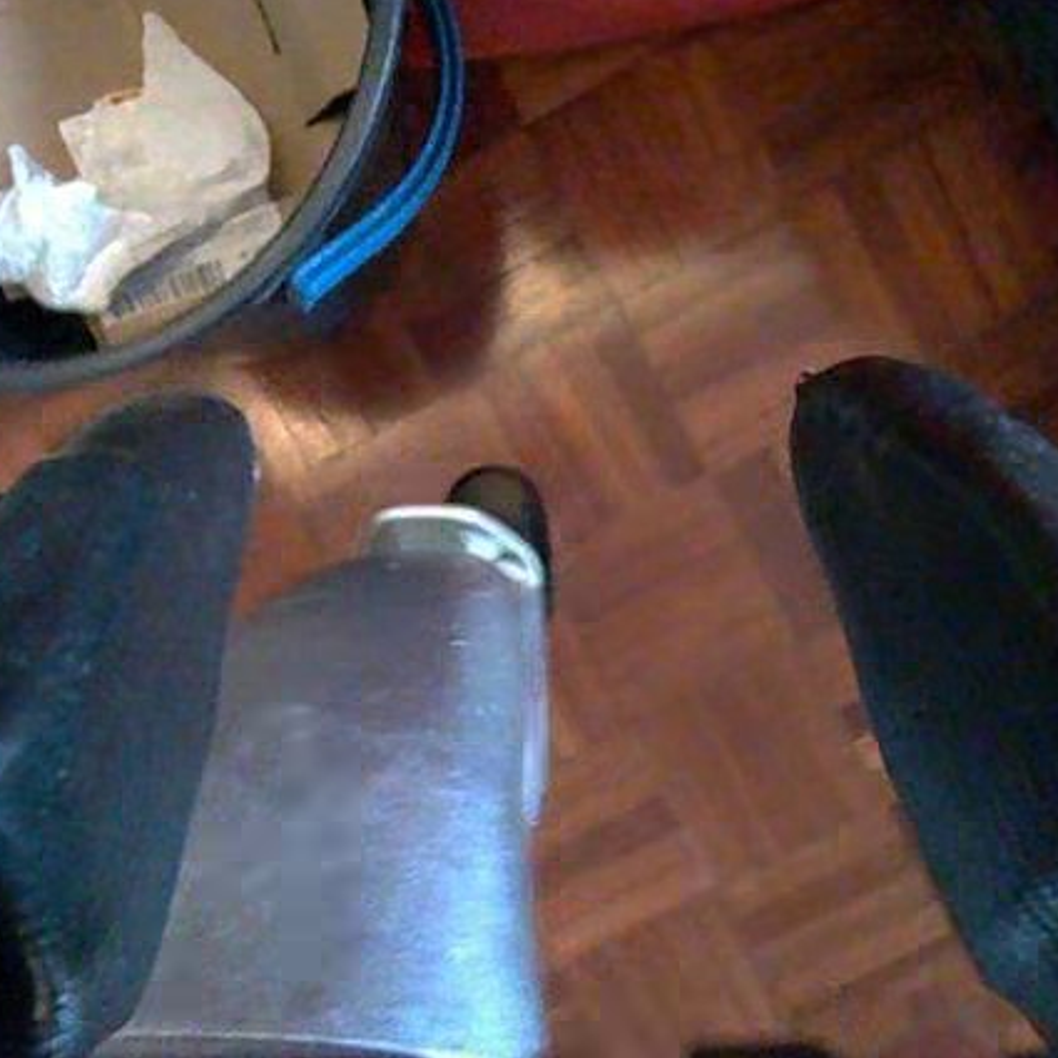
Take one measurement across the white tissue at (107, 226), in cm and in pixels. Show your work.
True size ~ 13.1 cm
Edges: (36, 298), (240, 94)
Size in the image = sqrt((240 - 36)**2 + (298 - 94)**2) = 288 px
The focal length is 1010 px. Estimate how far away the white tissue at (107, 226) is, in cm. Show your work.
Depth = focal length * true size / size in the image = 1010 * 13.1 / 288 = 45.9 cm
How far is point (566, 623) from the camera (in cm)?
64.0
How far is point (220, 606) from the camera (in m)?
0.083
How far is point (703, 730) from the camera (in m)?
0.640
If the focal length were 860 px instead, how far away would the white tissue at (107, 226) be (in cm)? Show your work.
Depth = focal length * true size / size in the image = 860 * 13.1 / 288 = 39.1 cm
